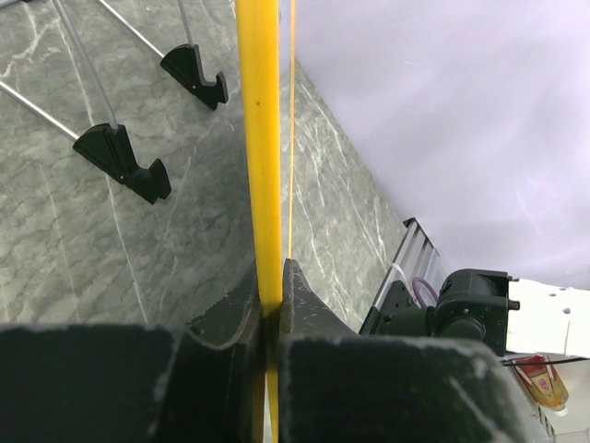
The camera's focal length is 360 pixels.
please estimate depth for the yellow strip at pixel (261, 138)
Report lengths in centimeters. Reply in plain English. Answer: Seen from the camera, the yellow strip at pixel (261, 138) lies at a depth of 6.2 centimeters.
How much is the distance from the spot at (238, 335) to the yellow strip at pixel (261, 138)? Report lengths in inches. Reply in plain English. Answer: The spot at (238, 335) and the yellow strip at pixel (261, 138) are 1.5 inches apart.
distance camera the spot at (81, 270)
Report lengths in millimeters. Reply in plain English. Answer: Looking through the camera, the spot at (81, 270) is about 236 millimeters away.
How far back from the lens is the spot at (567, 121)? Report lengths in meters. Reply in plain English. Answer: From where the picture was taken, the spot at (567, 121) is about 0.510 meters away.
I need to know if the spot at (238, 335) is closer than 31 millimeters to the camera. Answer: Nope.
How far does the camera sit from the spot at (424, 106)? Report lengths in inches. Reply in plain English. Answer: The camera sees the spot at (424, 106) at a depth of 23.0 inches.
